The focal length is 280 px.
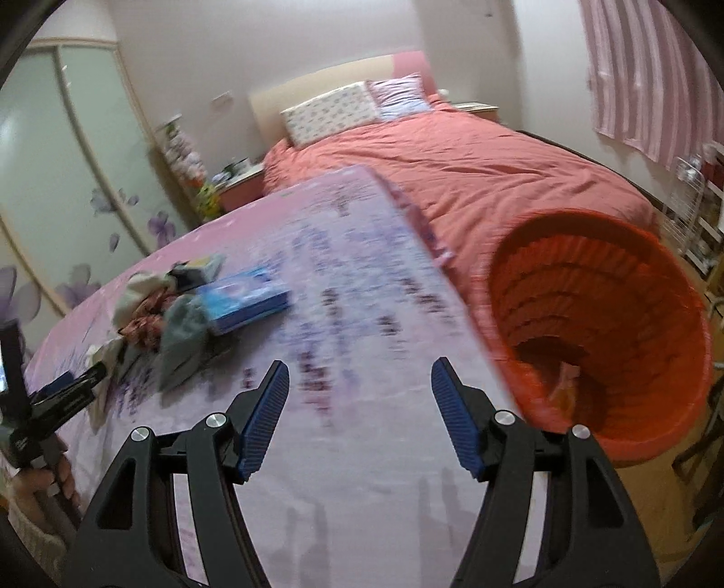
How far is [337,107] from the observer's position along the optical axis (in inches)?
64.79

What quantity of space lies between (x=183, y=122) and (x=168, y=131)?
174 millimetres

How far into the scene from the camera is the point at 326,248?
0.273 meters

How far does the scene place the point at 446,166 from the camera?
961 millimetres

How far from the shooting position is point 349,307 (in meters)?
0.209

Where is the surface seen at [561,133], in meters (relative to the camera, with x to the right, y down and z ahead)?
(1.863, -1.507, 1.762)

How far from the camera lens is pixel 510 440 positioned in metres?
0.061

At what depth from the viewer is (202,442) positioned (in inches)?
2.26

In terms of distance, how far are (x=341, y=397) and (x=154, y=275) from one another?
0.257m

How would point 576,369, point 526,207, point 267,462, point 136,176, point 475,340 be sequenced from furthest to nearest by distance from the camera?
point 136,176 → point 526,207 → point 576,369 → point 475,340 → point 267,462

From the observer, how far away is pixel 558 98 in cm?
155.4

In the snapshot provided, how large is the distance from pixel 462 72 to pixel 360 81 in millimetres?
978

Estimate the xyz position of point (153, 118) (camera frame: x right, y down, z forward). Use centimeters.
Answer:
(-165.6, -141.1, 141.2)

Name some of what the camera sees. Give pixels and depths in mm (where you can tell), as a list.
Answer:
- coral-red quilt [475, 181]: 824 mm
- orange plastic bin [602, 326]

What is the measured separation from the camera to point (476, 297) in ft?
0.640

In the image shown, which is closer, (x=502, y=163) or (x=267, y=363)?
(x=267, y=363)

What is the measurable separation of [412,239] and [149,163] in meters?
2.257

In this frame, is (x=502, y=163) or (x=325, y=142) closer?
(x=502, y=163)
